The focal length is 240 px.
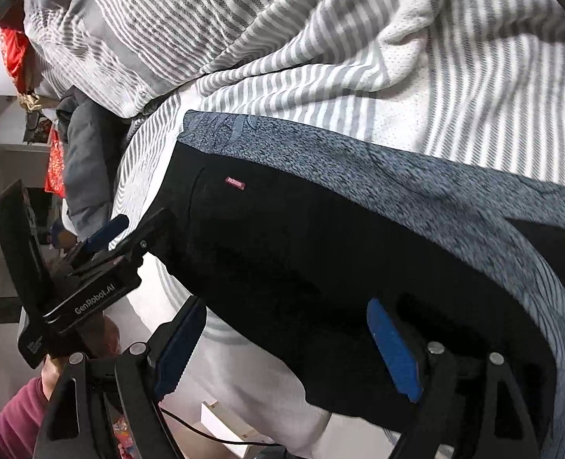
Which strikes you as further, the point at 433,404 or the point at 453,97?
the point at 453,97

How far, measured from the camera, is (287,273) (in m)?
0.20

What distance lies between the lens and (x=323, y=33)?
146 mm

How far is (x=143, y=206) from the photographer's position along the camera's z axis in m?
0.36

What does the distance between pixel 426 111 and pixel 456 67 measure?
0.05 metres

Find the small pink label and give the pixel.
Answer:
(235,183)

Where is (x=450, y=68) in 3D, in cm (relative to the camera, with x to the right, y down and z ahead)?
(12.4, -12.2, 11.6)

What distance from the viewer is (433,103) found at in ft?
0.48

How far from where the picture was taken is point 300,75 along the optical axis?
0.668ft

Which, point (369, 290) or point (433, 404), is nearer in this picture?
point (433, 404)

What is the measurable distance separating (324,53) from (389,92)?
6.7 cm

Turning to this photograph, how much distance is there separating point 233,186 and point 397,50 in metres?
0.19

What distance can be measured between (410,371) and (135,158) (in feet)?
1.74

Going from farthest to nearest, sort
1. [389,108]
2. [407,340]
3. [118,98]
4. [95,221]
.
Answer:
[95,221] > [118,98] > [389,108] > [407,340]

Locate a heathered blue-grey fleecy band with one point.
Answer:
(369, 173)

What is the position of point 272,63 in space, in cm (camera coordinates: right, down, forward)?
(-1.2, -17.0, 20.4)

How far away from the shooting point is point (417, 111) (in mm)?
157

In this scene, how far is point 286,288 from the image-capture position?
0.634ft

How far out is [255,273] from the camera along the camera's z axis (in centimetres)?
20.8
